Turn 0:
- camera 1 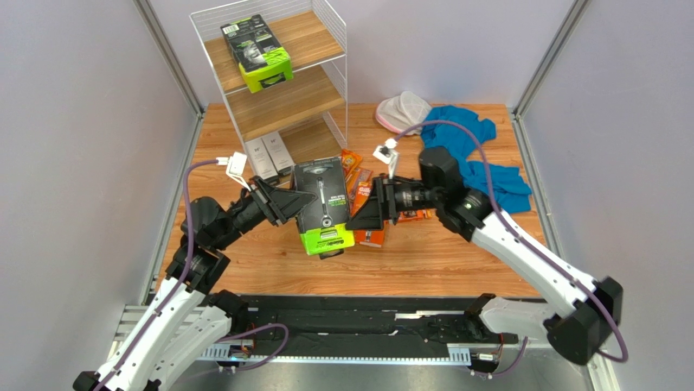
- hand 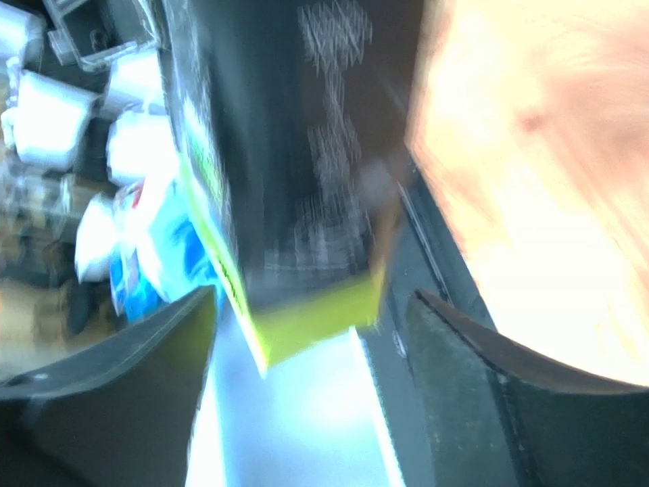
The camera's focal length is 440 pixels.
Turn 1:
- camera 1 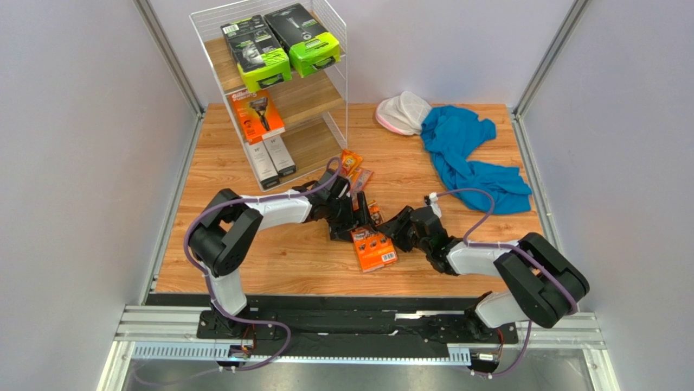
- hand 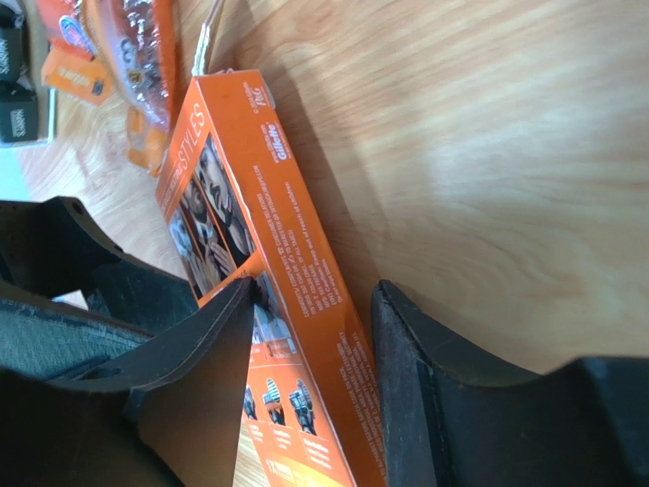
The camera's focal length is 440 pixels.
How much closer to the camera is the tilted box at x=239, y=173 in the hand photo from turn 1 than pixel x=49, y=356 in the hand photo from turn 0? 126.8 in
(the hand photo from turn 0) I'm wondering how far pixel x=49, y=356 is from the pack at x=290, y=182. 157.7 in
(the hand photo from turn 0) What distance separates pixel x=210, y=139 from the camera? 4.1 in
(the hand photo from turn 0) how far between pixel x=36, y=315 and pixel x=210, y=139 157.8 in
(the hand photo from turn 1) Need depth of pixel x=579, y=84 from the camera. 3.6 in
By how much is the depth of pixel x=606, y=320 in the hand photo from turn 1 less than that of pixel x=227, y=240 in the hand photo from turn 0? 0.8 in
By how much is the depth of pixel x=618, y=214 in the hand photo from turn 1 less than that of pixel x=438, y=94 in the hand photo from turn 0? 15.8 in
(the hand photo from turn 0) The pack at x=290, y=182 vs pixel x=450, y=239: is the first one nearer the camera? yes
